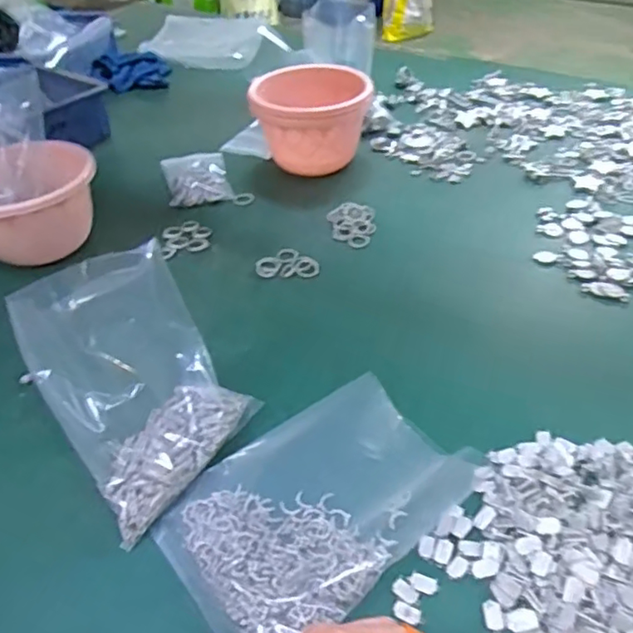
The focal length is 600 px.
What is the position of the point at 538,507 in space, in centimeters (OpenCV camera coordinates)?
(14.4, 12.4, 39.0)

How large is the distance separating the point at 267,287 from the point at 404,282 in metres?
0.138

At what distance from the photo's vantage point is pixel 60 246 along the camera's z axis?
2.025ft

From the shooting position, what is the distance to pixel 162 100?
38.75 inches

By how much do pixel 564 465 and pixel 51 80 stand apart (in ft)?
2.754

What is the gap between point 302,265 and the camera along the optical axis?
0.615 m

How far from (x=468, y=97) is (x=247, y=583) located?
2.599ft

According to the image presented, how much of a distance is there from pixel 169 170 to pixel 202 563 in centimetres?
50.2

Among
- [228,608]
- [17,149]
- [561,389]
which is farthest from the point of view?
[17,149]

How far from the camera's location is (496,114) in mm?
854

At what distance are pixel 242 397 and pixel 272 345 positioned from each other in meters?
0.084

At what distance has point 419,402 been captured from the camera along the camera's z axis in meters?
0.475

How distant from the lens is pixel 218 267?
619 millimetres

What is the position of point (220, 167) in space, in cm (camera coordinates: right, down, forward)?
(-12.2, -19.0, 76.6)

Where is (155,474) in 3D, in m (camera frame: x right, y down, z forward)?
(-0.108, 0.106, 0.402)

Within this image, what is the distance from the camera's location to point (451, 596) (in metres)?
0.358

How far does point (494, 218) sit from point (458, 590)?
1.410 feet

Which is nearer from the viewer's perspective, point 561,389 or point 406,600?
point 406,600

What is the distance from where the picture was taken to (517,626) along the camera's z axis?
340mm

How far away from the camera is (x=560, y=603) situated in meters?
0.344

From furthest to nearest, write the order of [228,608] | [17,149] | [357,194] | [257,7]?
[257,7] → [357,194] → [17,149] → [228,608]

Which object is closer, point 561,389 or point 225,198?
point 561,389
